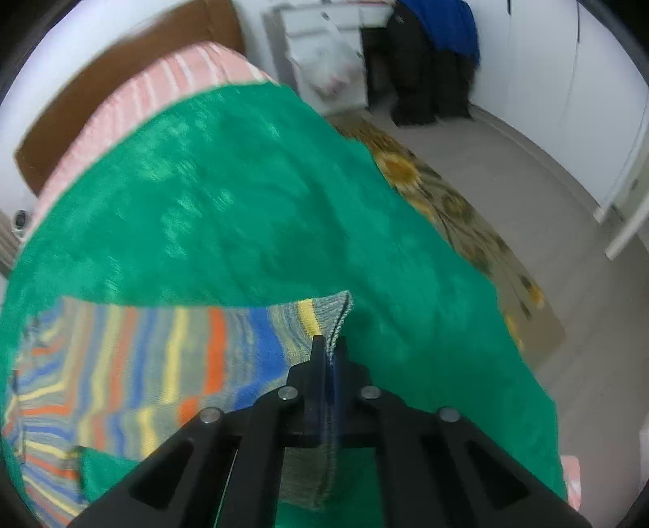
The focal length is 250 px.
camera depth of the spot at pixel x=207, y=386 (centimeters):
12.1
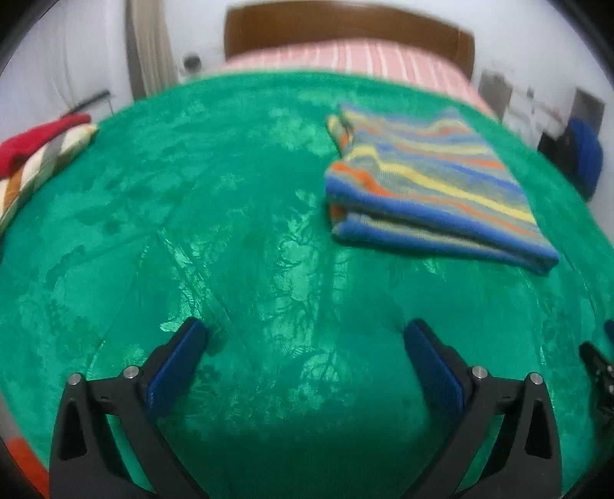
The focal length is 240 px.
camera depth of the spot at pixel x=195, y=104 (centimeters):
36.8
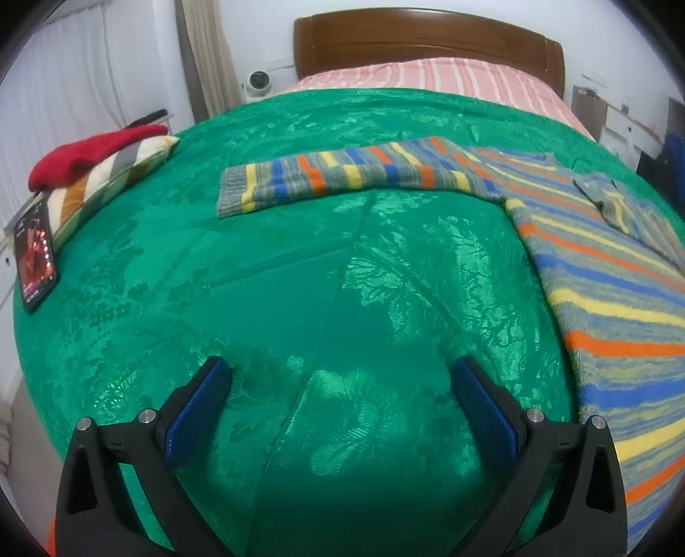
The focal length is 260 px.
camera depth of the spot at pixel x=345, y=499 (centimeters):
6.6
